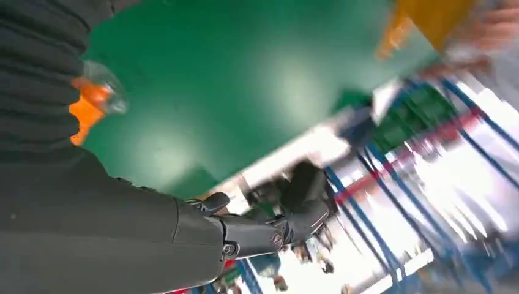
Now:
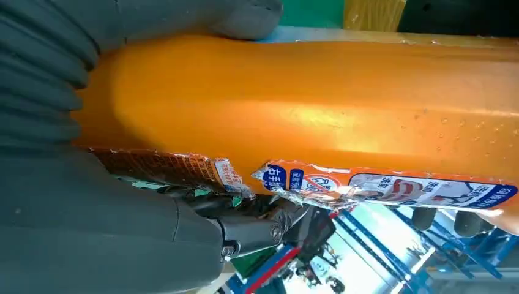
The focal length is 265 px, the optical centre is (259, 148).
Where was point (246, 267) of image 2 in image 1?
hidden
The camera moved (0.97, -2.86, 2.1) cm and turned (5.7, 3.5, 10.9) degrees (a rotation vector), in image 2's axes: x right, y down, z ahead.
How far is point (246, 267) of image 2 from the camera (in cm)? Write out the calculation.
Match in image 1: hidden, so can't triangulate
Depth by eye ≈ 235.4 cm
